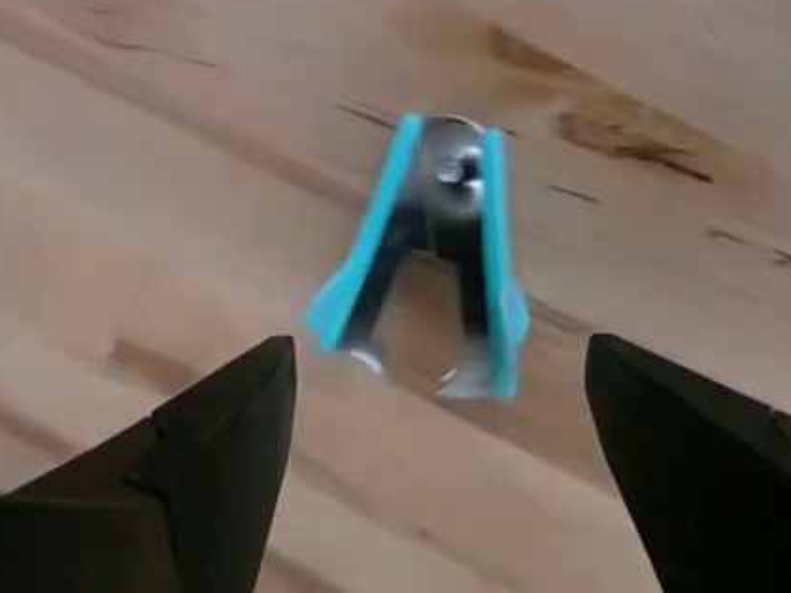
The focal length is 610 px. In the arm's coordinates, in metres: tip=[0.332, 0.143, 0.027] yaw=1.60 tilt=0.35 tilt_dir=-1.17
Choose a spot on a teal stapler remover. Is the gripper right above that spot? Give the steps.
Teal stapler remover: at (427, 244)
Where the gripper would land: (486, 276)
Offset right in the image ≈ -0.014 m
Offset up in the image ≈ 0.004 m
Image right, in the arm's axes = (cos(yaw), sin(yaw)) = (cos(1.60), sin(1.60)) = (-0.029, 1.000)
Image up, in the arm's axes = (-sin(yaw), cos(yaw)) = (-1.000, -0.029)
Move = offset right * image right + offset up * image up = -0.014 * (-0.029, 1.000) + 0.004 * (-1.000, -0.029) = (-0.004, -0.014) m
Goal = tip + move = (0.332, 0.143) + (-0.004, -0.014) = (0.328, 0.129) m
Length of the move = sqrt((-0.004)^2 + (-0.014)^2) = 0.015 m
Lined up (within 0.02 m)? 0.015 < 0.02, so yes
